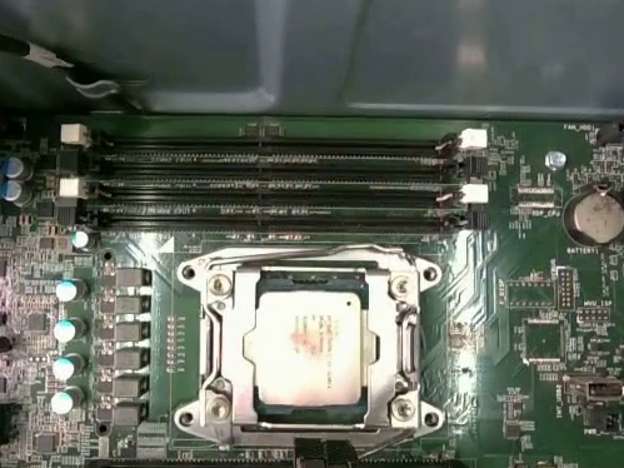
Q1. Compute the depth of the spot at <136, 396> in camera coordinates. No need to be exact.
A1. Approximately 18 centimetres.

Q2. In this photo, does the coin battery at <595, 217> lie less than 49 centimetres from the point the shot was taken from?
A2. yes

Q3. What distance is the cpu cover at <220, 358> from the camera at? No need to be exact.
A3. Somewhere near 18 centimetres.

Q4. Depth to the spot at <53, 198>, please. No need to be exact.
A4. Depth: 19 centimetres.

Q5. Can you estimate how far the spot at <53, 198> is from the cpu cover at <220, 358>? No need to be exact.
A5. approx 9 centimetres

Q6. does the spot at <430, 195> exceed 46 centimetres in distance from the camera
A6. no

